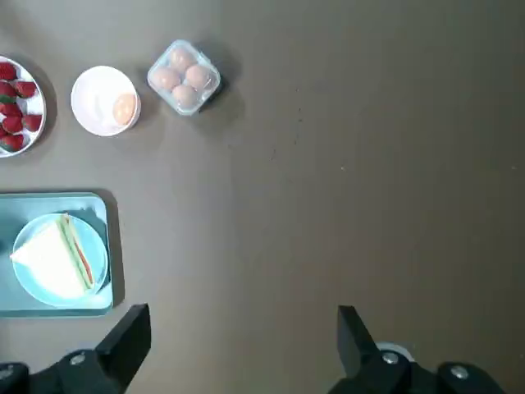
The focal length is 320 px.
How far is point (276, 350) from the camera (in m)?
0.644
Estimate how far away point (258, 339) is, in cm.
64.1
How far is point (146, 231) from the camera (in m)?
0.621
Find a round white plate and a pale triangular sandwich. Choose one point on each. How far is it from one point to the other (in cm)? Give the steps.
Round white plate: pixel (34, 104), depth ≈ 59.0 cm
Pale triangular sandwich: pixel (53, 254), depth ≈ 57.4 cm
Gap across the image ≈ 28.3 cm
Depth gap = 59.0 - 57.4 = 1.6 cm
Total distance = sqrt(gap across the image^2 + depth gap^2) = sqrt(28.3^2 + 1.6^2) = 28.3 cm
